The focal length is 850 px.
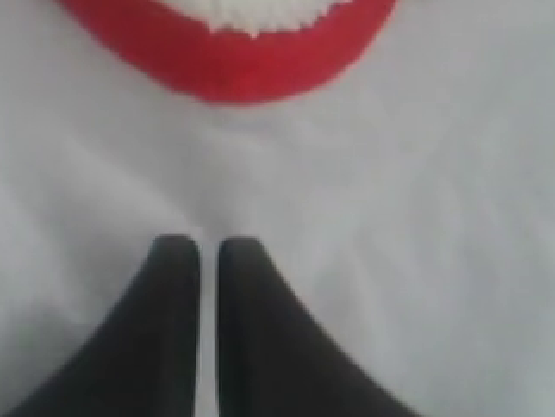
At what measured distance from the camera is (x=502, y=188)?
185 mm

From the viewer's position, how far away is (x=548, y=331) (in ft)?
0.649

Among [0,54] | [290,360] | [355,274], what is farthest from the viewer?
[355,274]

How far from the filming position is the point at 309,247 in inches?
6.29

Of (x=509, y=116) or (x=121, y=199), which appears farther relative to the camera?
(x=509, y=116)

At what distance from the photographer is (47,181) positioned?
0.429 ft

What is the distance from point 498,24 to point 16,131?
0.105 metres

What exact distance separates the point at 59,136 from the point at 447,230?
8.5cm

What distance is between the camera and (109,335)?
9.7 cm

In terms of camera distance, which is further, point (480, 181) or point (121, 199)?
point (480, 181)

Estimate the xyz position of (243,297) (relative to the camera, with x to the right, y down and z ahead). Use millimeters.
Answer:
(-4, 11, 106)

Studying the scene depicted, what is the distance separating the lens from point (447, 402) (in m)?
0.184

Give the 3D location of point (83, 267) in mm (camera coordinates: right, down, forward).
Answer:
(-31, 9, 136)

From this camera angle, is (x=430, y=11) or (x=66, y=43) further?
(x=430, y=11)

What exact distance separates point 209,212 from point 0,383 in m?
0.043

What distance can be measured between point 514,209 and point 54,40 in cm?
10.7

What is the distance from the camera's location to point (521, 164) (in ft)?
0.614

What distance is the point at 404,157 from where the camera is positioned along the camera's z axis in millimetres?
171

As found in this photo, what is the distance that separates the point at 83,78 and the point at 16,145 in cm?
1.5

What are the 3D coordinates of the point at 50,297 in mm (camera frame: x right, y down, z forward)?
(-36, 14, 133)

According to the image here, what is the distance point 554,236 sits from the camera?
0.640 ft

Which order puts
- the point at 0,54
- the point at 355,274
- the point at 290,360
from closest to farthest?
1. the point at 290,360
2. the point at 0,54
3. the point at 355,274
